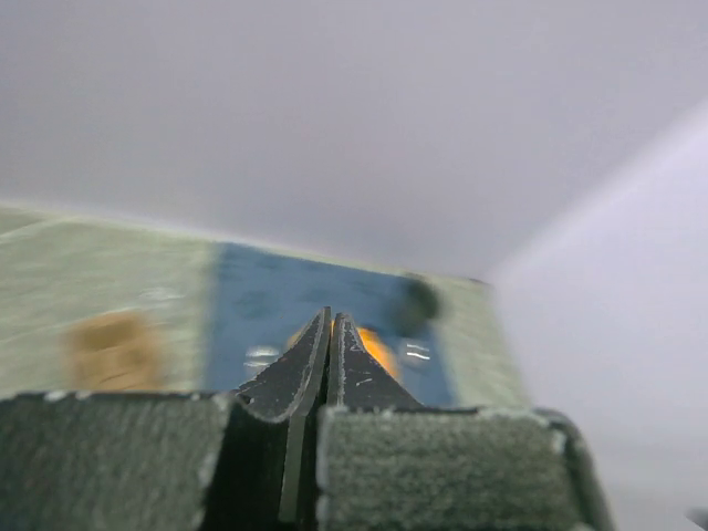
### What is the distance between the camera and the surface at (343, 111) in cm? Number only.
62.6

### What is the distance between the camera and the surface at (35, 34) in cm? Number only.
47.2

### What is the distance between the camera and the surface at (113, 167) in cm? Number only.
63.7

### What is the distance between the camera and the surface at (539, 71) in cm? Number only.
62.6

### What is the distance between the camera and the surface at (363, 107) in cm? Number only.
62.7

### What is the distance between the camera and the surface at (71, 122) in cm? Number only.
56.4

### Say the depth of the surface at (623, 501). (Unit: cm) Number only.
81.1

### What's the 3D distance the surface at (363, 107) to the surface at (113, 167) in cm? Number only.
38.0

